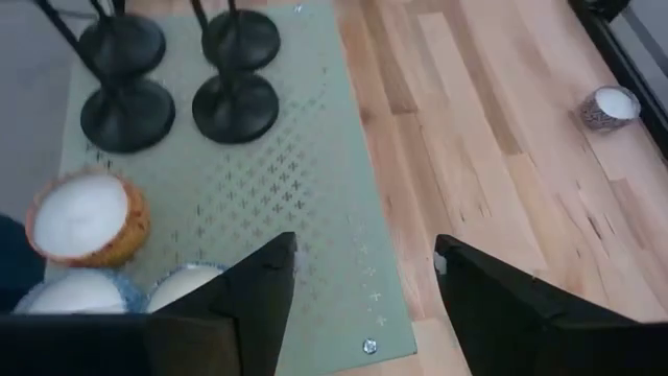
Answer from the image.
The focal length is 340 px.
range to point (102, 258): 8 in.
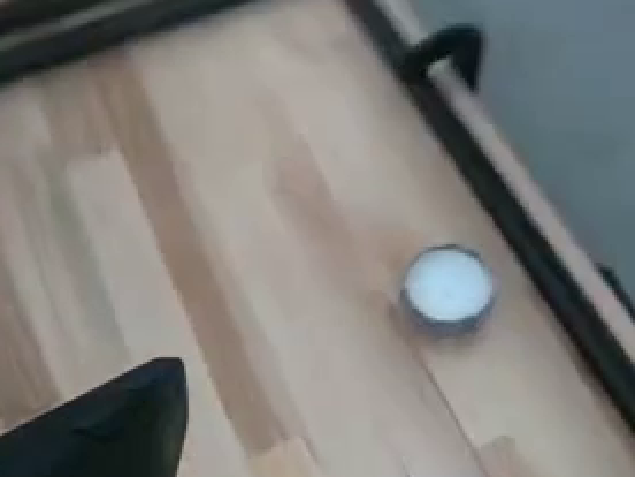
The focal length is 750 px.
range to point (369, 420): 19 in.
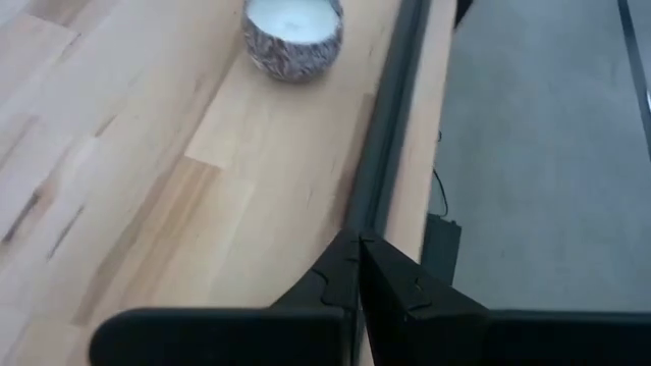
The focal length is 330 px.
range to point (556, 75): 66 in.
